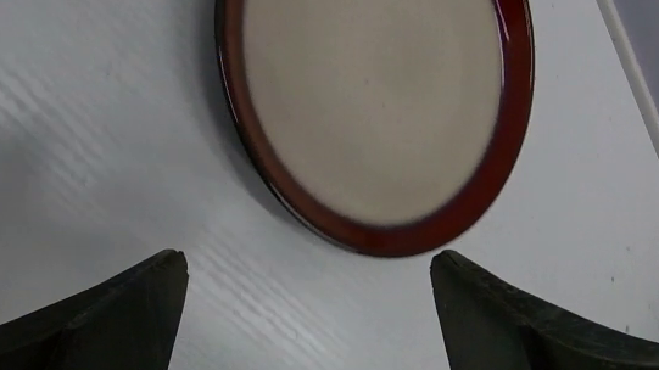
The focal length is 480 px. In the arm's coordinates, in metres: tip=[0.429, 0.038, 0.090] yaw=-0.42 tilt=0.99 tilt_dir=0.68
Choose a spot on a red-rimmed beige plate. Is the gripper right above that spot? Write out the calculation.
Red-rimmed beige plate: pixel (374, 28)
Going straight down, the gripper lands at: (219, 240)
Offset right in the picture ≈ 0.084 m
Offset up in the picture ≈ 0.106 m
Picture right, in the arm's axes = (cos(yaw), sin(yaw)) = (cos(-0.42), sin(-0.42)) = (0.913, -0.408)
Picture up, in the arm's axes = (-sin(yaw), cos(yaw)) = (0.408, 0.913)
Move = offset right · picture right + offset up · picture up = 0.084 · (0.913, -0.408) + 0.106 · (0.408, 0.913) = (0.120, 0.063) m
New position = tip + move = (0.429, 0.038) + (0.120, 0.063) = (0.549, 0.101) m
Length of the move = √(0.120² + 0.063²) = 0.136 m
Lined up (within 0.02 m)? 0.136 ≥ 0.02, so no
